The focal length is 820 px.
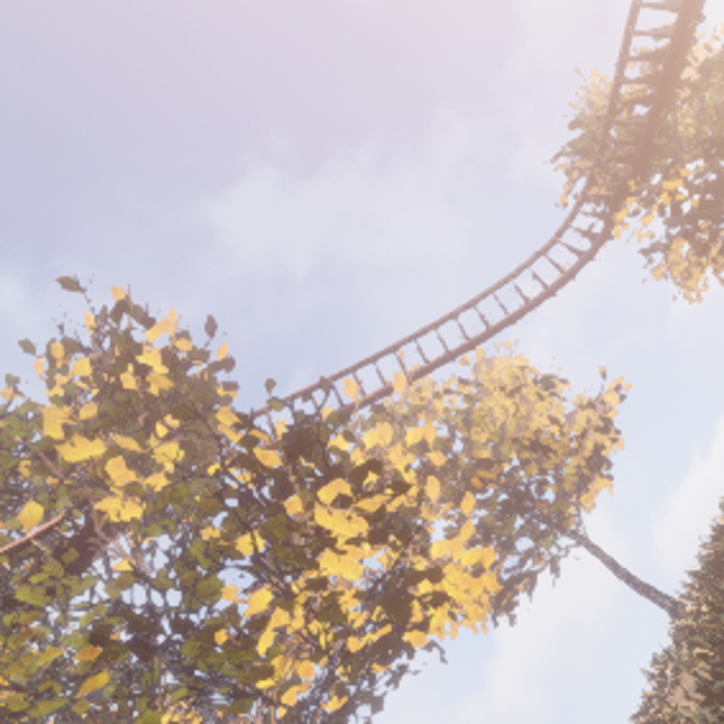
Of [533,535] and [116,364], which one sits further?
[533,535]

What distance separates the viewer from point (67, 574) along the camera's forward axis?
18.4m

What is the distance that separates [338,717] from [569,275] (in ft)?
54.7

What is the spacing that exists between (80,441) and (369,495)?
25.3 ft

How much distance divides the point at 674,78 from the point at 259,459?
1820 cm

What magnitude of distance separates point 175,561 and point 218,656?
6.57 feet

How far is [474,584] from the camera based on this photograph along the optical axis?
73.2 feet

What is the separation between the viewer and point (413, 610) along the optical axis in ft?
68.1

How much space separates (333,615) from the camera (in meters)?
17.2

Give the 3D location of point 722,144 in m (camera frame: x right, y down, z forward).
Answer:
(11.01, -6.66, 23.75)

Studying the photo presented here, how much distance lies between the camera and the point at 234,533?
16922 mm

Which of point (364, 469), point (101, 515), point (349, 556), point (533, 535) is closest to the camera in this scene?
point (364, 469)

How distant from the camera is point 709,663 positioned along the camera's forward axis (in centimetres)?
2044

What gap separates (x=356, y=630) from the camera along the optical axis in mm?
19837

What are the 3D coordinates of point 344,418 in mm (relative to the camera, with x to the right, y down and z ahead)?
(-345, 1168, 18260)

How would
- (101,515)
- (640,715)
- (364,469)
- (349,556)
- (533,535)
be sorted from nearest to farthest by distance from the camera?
(364,469) < (349,556) < (101,515) < (640,715) < (533,535)

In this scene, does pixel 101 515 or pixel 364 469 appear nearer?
pixel 364 469

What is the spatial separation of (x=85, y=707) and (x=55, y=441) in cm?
636

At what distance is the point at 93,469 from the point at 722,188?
2002 cm

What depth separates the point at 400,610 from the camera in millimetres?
19579

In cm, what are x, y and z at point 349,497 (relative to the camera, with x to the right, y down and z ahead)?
(-21, 266, 1686)

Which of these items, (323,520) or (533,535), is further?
(533,535)

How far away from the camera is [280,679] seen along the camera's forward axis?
17232mm
